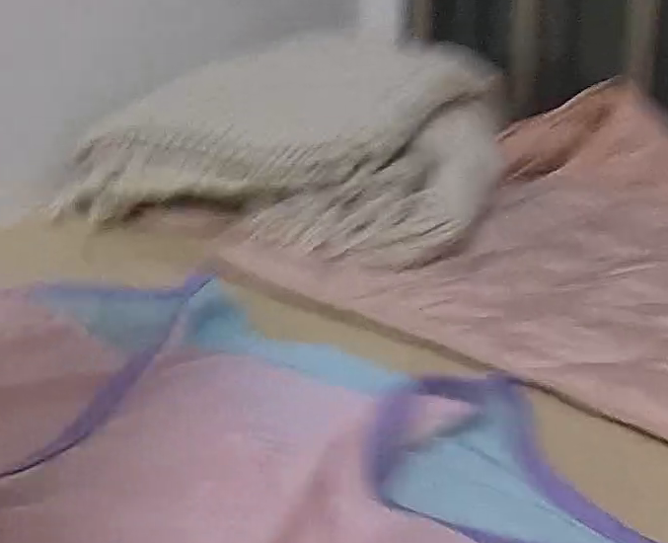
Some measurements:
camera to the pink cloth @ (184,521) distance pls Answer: 224 mm, roughly.
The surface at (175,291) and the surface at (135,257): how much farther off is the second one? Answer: Approximately 71 mm.
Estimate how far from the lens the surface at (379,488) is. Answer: I'd say 244 mm.
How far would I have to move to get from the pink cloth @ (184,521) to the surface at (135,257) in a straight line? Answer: Best guess: 302 mm.
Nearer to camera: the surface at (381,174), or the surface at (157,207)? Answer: That's the surface at (381,174).
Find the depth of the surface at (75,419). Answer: It's about 289 mm away.
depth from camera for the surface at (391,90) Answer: That's 550 mm.
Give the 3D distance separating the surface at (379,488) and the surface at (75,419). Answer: About 132 mm apart.
